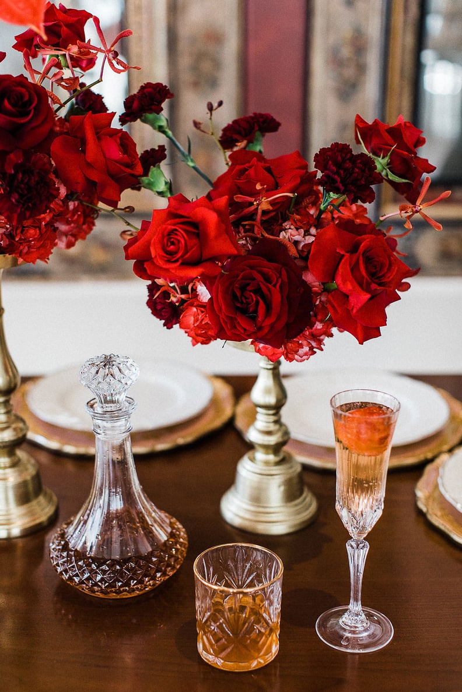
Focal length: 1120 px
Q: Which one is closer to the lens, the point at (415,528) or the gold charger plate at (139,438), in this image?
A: That's the point at (415,528).
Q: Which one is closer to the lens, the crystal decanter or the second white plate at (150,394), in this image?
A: That's the crystal decanter.
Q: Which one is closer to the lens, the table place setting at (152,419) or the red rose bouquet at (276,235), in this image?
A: That's the red rose bouquet.
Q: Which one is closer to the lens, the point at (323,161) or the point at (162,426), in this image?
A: That's the point at (323,161).
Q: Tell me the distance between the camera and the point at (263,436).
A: Depth: 1.29 m.
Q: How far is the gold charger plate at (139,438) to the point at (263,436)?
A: Looks like 0.27 m.
